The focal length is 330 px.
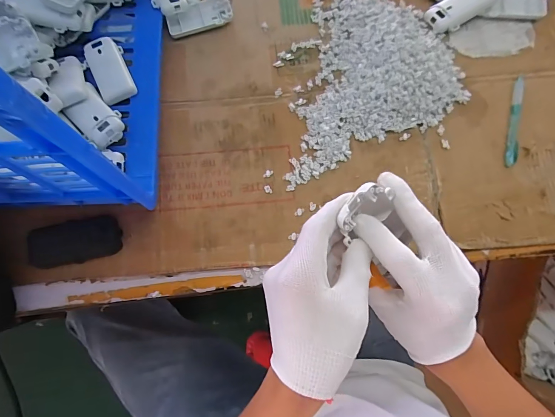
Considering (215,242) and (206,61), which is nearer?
(215,242)

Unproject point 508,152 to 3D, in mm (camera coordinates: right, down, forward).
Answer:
(296, -71, 447)

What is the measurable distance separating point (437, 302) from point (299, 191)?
0.23m

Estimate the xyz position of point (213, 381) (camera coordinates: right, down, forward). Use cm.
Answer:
(-9.5, 25.6, 46.9)

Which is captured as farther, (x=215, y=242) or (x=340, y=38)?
(x=340, y=38)

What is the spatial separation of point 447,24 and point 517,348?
1.684 feet

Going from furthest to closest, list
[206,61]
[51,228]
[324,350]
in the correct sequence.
[206,61] → [51,228] → [324,350]

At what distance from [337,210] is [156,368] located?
41.0 cm

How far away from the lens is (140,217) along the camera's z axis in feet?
1.35

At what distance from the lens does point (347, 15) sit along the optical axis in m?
0.48

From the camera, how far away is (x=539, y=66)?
48.2cm

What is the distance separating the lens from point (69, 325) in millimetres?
547

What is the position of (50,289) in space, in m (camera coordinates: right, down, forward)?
(-0.289, 0.103, 0.395)

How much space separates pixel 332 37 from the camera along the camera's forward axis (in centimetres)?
47.8

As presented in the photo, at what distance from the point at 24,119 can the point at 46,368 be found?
3.340ft

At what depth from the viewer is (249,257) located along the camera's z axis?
0.41 meters

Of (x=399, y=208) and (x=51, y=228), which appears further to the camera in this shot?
(x=51, y=228)

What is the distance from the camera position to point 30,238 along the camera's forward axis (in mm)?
384

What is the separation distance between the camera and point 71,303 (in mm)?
389

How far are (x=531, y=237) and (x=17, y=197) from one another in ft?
2.02

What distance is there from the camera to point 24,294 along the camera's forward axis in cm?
38.3

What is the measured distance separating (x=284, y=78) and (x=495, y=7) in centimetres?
31.6

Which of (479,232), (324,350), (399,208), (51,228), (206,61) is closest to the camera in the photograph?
(324,350)
